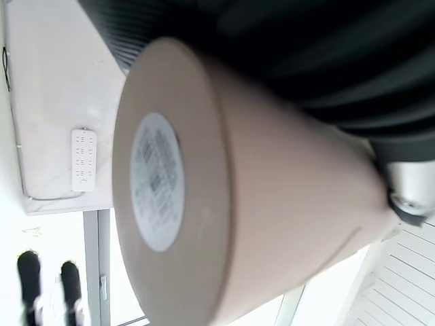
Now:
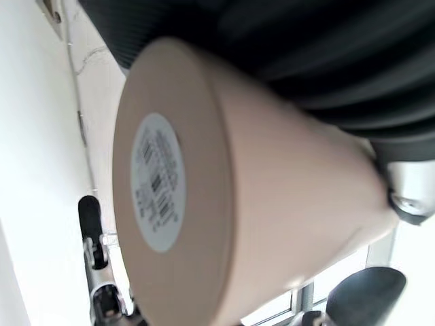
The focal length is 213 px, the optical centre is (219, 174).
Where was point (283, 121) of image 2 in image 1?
moved
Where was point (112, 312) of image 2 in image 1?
out of view
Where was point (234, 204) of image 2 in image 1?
moved
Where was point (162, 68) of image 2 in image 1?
moved
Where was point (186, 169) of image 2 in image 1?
moved
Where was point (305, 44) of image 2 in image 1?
on the gripper
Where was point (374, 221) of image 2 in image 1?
on the gripper
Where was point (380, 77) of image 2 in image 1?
on the gripper
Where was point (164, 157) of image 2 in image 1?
moved
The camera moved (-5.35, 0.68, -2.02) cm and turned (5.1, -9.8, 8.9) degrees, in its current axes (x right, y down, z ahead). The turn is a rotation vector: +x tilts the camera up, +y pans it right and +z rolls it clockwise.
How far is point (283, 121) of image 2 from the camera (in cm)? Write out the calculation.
Same point in image 1: it moved, so can't triangulate
Estimated depth ≈ 6.2 cm
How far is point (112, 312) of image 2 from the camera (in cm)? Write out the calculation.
Same point in image 1: out of view, so can't triangulate
Estimated depth ≈ 13.8 cm
